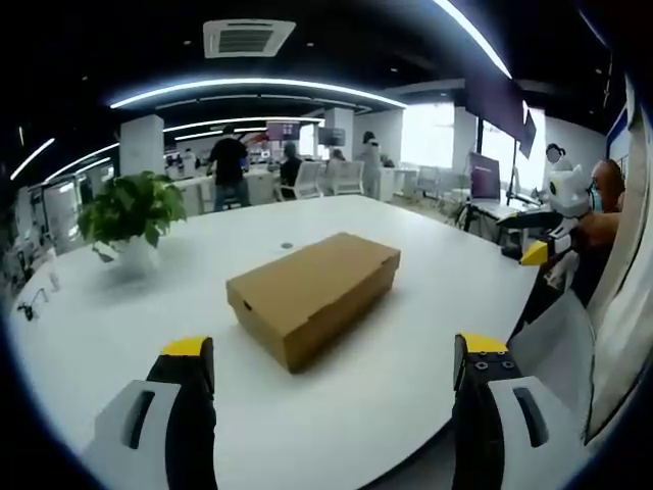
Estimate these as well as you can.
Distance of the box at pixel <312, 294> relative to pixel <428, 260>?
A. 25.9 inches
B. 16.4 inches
B. 16.4 inches
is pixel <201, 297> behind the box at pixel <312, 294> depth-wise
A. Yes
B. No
A. Yes
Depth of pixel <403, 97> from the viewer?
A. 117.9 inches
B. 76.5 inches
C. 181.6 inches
C. 181.6 inches
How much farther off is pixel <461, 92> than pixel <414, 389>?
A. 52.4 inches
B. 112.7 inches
B. 112.7 inches
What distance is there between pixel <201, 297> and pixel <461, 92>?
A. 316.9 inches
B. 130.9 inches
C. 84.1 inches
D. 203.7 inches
D. 203.7 inches
